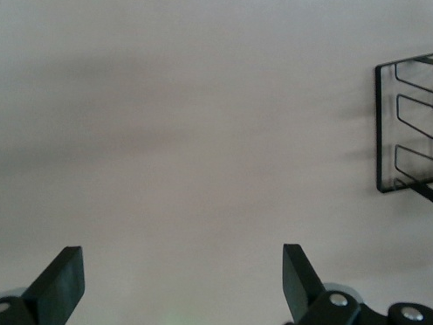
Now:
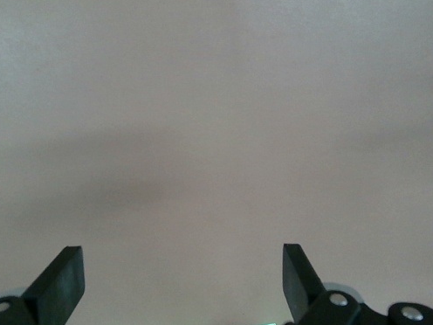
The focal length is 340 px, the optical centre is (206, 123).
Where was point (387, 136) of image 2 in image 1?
[285, 164]
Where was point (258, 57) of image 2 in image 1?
[150, 82]
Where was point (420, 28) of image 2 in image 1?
[321, 57]
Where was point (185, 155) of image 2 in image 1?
[75, 182]
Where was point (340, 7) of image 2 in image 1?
[239, 32]
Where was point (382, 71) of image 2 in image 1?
[282, 100]
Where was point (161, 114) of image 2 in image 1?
[45, 140]
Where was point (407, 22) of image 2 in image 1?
[308, 50]
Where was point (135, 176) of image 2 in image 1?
[22, 203]
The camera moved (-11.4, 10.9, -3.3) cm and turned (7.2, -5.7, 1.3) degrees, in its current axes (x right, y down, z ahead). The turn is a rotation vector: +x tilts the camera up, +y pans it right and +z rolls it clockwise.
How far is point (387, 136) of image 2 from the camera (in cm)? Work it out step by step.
Same point in image 1: (285, 164)
Lens distortion: small
Without the rotation = (285, 164) rotated by (-7.2, 5.7, -1.3) degrees = (325, 208)
Shift in y = 208 - 136 = 72 px
Pixels from centre = 208 - 123 = 85 px
Depth = (focal length * move down - pixels from centre * move ahead) / shift = (340 * 10.9 - 85 * (-3.3)) / 72 = (3706 - (-280.5)) / 72 = 3986.5 / 72 = 55.4 cm
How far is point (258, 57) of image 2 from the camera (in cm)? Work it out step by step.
Same point in image 1: (150, 82)
Lens distortion: small
Without the rotation = (150, 82) rotated by (-7.2, 5.7, -1.3) degrees = (184, 126)
Shift in x = 184 - 258 = -74 px
Pixels from centre = 184 - 206 = -22 px
Depth = (focal length * move right - pixels from centre * move ahead) / shift = (340 * (-11.4) - (-22) * (-3.3)) / (-74) = (-3876 - 72.6) / (-74) = -3948.6 / (-74) = 53.4 cm
